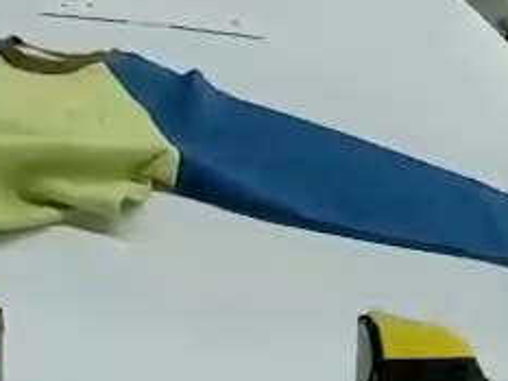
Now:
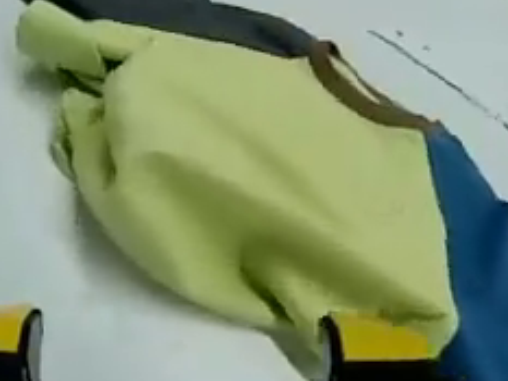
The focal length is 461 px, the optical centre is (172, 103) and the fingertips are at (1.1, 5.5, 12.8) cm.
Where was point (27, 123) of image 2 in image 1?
out of view
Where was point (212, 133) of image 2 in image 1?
out of view
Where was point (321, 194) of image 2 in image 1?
[48, 130]
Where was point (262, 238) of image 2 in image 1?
[23, 168]
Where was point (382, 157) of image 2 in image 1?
[80, 90]
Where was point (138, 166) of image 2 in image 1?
out of view
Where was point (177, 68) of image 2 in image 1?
out of view
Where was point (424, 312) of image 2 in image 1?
[151, 156]
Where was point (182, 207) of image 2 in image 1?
out of view
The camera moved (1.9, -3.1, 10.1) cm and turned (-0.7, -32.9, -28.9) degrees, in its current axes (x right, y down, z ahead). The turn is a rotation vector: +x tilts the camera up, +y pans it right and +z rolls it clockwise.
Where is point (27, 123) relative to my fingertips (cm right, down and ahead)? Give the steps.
In image 1: out of view, so can't triangulate
Estimated depth: about 27.1 cm
Right of the camera: about -8.9 cm
Down from the camera: about 1.2 cm
From the fingertips = (right, down, depth) - fingertips = (-8.9, 1.2, 27.1) - (1.1, 5.5, 12.8) = (-10.0, -4.3, 14.3) cm
Between the fingers? no
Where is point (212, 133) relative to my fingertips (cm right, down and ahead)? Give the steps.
In image 1: out of view, so can't triangulate
Estimated depth: about 20.8 cm
Right of the camera = (x - centre x) * depth / focal length = (212 - 172) * 20.8 / 461 = 1.8 cm
Down from the camera = (y - centre y) * depth / focal length = (133 - 103) * 20.8 / 461 = 1.4 cm
From the fingertips = (right, down, depth) - fingertips = (1.8, 1.4, 20.8) - (1.1, 5.5, 12.8) = (0.7, -4.1, 8.0) cm
Between the fingers? no
